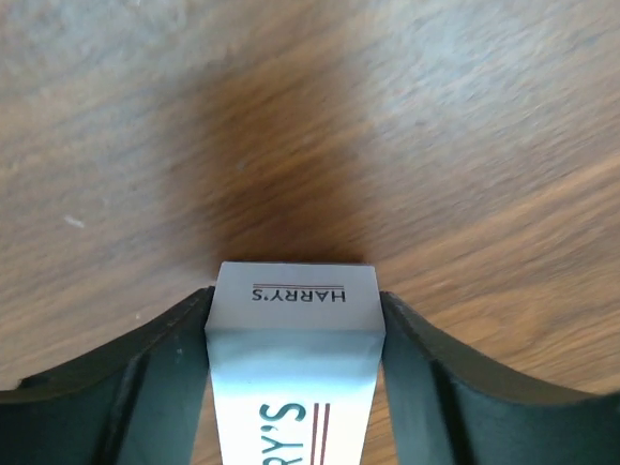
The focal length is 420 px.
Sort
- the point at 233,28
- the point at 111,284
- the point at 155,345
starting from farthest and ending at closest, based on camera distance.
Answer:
the point at 111,284 > the point at 233,28 > the point at 155,345

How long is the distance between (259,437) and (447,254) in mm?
96

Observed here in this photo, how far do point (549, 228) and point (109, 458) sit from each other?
0.523 ft

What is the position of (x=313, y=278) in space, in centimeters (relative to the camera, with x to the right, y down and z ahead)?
(0.1, 1.5, 14.2)

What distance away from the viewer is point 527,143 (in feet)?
0.453

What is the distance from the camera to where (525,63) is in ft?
0.406

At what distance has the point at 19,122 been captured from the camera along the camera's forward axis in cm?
12.3

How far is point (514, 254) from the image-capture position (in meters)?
0.164

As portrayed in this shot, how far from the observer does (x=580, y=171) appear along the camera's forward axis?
14.6cm

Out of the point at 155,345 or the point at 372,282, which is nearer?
the point at 155,345

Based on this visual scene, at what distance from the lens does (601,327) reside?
19.3 cm

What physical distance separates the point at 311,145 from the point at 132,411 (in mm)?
89

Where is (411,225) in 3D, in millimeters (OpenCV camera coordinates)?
(38, -3, 153)

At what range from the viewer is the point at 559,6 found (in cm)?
11.6

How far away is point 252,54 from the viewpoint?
117 mm

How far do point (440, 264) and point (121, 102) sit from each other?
12.6cm

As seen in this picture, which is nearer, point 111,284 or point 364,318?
point 364,318

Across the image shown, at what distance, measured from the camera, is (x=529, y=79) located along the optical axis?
0.126m

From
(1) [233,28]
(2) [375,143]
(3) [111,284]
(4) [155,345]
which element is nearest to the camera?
(4) [155,345]

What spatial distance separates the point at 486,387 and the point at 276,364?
7.4 cm

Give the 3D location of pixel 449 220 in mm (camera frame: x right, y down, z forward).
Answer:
(52, -5, 153)

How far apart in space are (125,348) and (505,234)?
0.446 ft
